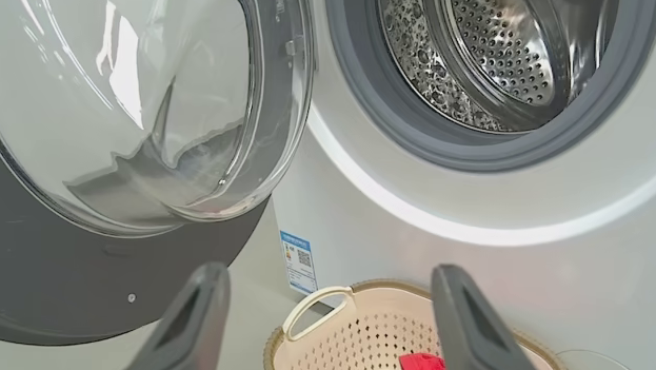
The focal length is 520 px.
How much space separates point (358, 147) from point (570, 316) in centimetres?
30.1

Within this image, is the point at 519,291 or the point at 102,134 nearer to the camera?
the point at 102,134

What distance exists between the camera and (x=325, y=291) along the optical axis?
61.8cm

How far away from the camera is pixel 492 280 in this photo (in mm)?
566

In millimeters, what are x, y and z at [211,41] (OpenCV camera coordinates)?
(-91, -108, 414)

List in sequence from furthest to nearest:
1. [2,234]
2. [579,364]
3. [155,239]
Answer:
[579,364], [155,239], [2,234]

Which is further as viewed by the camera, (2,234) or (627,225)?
(627,225)

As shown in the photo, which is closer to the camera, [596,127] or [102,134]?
[102,134]

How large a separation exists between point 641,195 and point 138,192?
41.5 cm

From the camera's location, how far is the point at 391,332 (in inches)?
25.37

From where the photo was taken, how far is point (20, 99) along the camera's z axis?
32.4cm

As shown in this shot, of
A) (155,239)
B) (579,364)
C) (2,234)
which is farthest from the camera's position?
(579,364)

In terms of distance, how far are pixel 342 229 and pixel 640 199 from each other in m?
0.358

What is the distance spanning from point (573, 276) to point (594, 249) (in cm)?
3.7

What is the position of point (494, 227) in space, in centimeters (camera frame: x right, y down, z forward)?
(17.7, 4.6, 56.1)

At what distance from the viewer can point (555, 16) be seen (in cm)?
86.9

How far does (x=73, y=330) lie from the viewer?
364 millimetres

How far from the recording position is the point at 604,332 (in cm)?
50.8

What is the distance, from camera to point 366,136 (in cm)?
62.4

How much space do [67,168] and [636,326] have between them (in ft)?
1.685

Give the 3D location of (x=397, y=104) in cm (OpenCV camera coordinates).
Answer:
(7.7, -8.9, 61.2)

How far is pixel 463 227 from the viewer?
579mm

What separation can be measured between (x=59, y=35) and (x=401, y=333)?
49.1 cm
